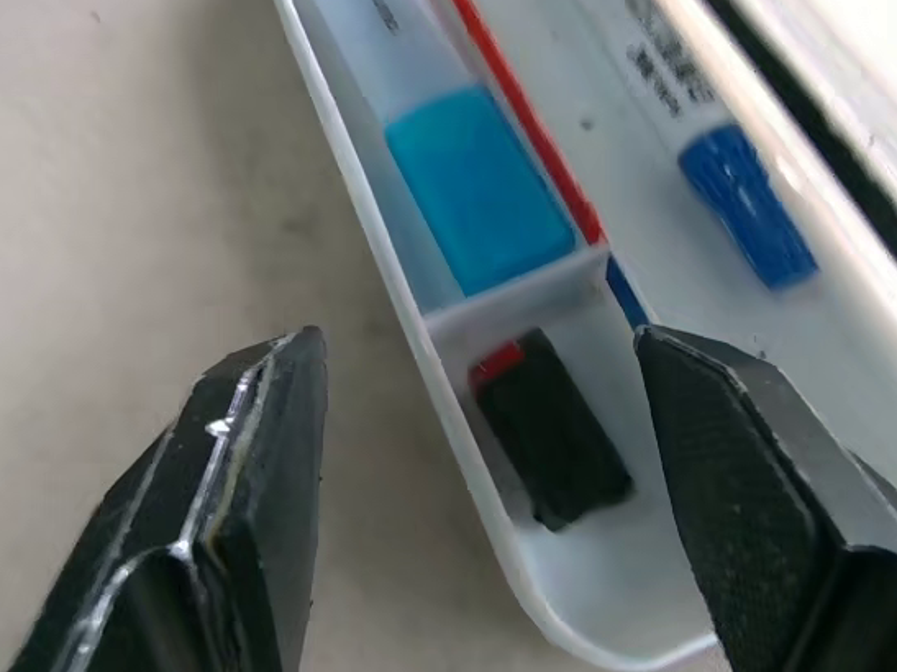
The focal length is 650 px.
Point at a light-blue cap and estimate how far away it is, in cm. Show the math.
Location: (473, 207)
Endpoints: (424, 215), (529, 161)
Apparent span = sqrt((529 - 424)^2 + (215 - 161)^2) = 118 px
Real span ≈ 2.4 cm
Distance = focal length * real span / apparent span = 650 * 2.4 / 118 = 13.2 cm
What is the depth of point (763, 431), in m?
0.067
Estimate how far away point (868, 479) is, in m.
0.063
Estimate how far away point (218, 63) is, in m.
0.167
